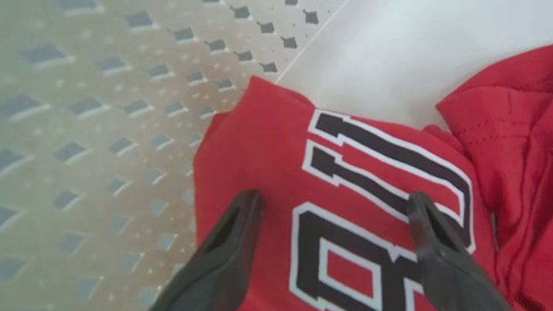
| the surface at (32, 143) compared to the surface at (481, 68), nearer | the surface at (32, 143) |
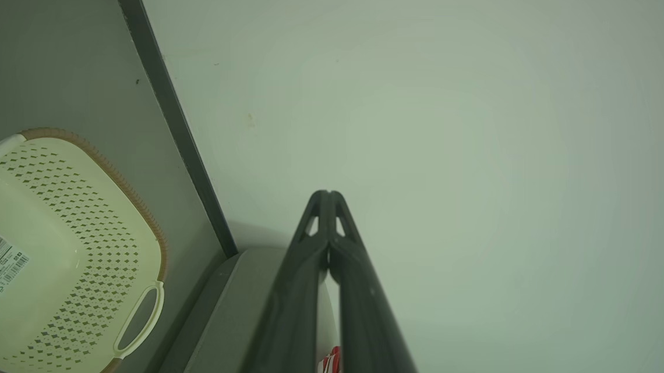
| the surface at (94, 363) compared to the surface at (320, 173), nearer | the surface at (94, 363) |
